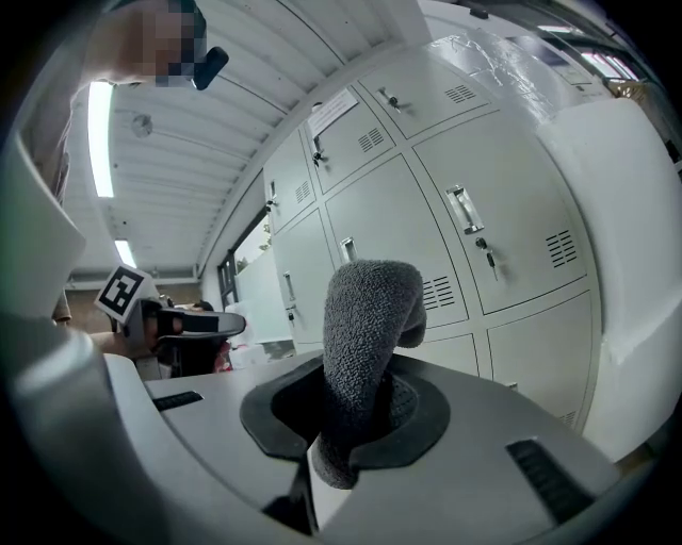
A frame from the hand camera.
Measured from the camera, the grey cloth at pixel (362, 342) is 2.5in away.
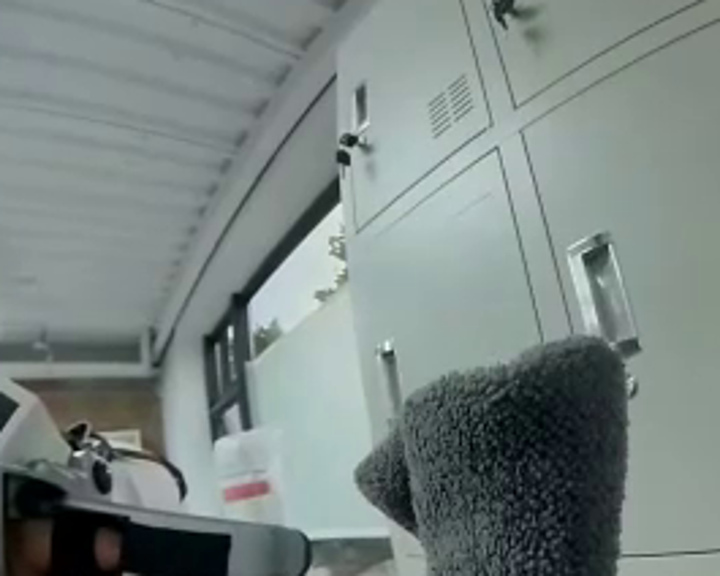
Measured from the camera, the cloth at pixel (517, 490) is 2.0in away.
